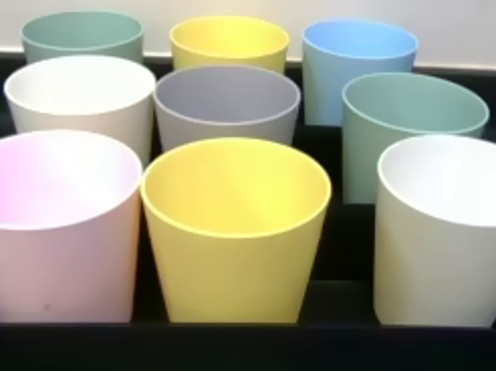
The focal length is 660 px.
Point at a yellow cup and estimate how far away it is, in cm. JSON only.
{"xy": [234, 190], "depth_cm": 29.2}
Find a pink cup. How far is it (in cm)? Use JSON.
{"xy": [41, 190], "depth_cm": 28.1}
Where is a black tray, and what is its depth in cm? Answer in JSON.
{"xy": [341, 353], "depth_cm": 27.0}
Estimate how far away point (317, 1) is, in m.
0.458
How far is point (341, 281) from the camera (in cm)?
35.2
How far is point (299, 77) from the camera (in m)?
0.483
